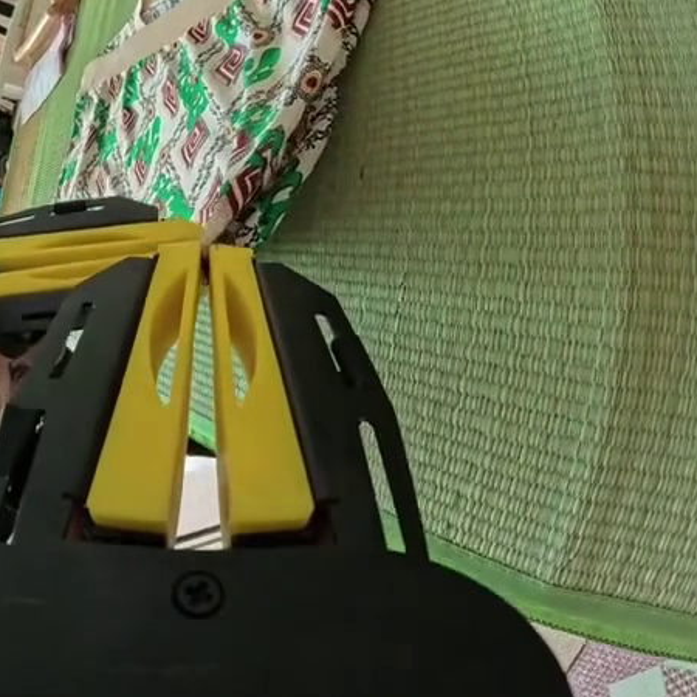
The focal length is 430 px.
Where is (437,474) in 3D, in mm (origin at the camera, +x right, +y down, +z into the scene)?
(46, 62, 219)

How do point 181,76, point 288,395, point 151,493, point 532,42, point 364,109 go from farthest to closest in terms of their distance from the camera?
1. point 181,76
2. point 364,109
3. point 532,42
4. point 288,395
5. point 151,493

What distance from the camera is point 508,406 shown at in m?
0.205

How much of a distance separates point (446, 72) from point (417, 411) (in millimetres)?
184

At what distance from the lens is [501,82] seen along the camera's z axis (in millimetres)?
201

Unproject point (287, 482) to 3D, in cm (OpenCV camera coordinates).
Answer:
(-0.9, 2.2, 7.1)

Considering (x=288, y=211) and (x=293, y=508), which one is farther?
(x=288, y=211)

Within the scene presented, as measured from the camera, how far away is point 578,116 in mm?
181

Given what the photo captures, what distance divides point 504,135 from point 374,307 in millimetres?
114

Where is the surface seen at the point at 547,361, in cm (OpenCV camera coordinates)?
(9.1, 0.9, 19.6)

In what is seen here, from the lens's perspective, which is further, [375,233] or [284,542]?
[375,233]

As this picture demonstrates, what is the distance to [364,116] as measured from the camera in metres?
0.247

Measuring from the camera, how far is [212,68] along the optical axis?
317mm

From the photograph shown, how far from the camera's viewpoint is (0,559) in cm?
4.2

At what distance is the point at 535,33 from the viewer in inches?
7.38

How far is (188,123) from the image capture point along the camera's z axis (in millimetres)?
340

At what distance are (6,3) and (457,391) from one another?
154.4cm

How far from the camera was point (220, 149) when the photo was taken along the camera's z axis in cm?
30.6

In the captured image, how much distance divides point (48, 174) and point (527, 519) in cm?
81.9

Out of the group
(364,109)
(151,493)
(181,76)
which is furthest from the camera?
(181,76)

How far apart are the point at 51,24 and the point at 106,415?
1002 millimetres

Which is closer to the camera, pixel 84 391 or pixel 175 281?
pixel 84 391

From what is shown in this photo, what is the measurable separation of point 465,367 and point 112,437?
0.179 meters
